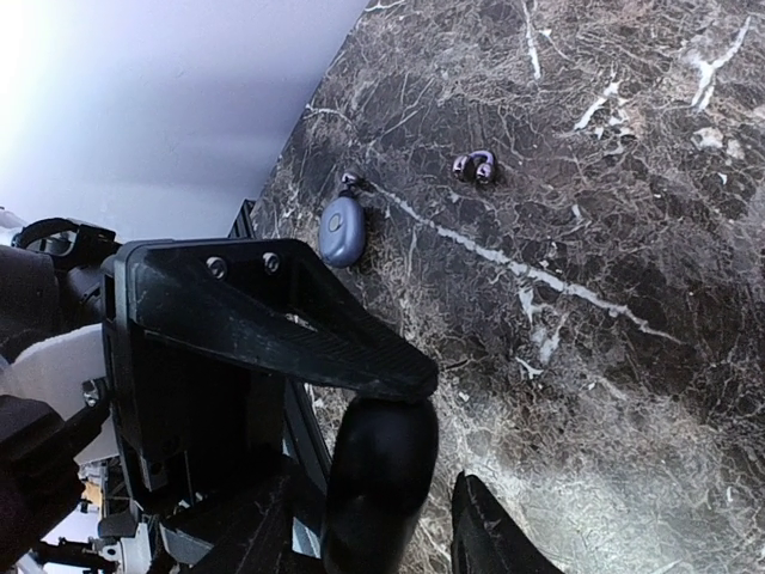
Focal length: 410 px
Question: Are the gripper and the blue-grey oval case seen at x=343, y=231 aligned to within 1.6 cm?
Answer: No.

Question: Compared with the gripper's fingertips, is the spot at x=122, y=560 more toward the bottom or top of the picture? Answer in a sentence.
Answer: The spot at x=122, y=560 is nearer the bottom of the picture than the gripper's fingertips.

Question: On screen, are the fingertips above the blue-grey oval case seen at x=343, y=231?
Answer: No.

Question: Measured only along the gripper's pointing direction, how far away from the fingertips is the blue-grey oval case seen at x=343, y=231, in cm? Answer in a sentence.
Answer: Projected onto the approach axis, the distance from the fingertips to the blue-grey oval case seen at x=343, y=231 comes to 25.8 cm.

